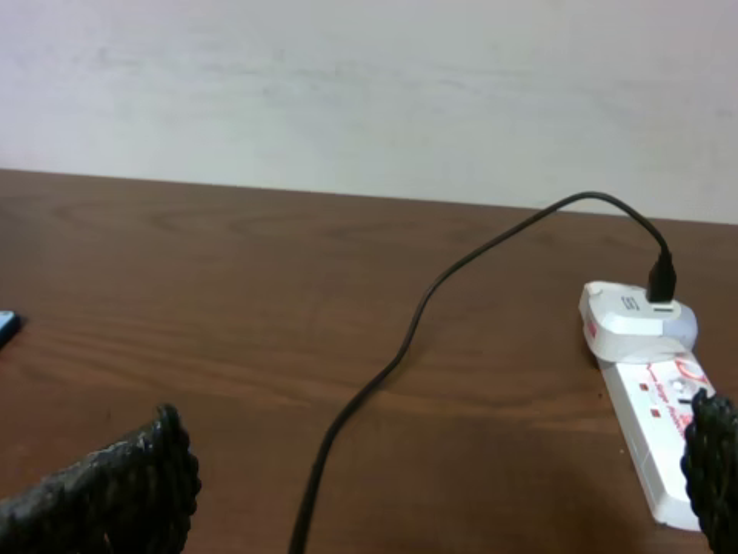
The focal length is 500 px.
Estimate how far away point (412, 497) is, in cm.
26.9
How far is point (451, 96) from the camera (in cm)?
55.8
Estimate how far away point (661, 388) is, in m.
0.310
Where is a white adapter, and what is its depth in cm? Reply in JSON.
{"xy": [640, 333], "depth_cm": 32.0}
